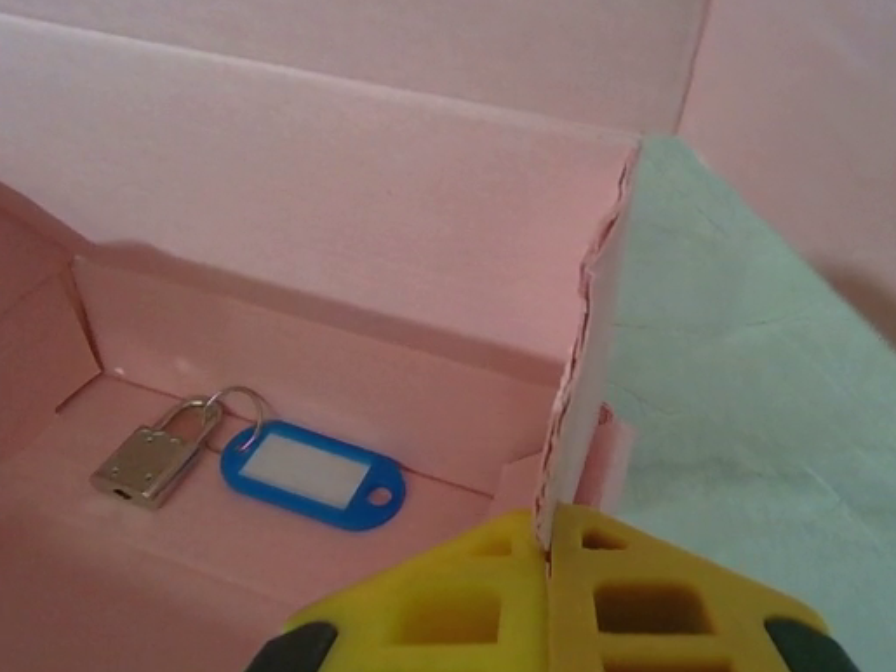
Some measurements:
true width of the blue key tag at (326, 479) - 1.9 centimeters
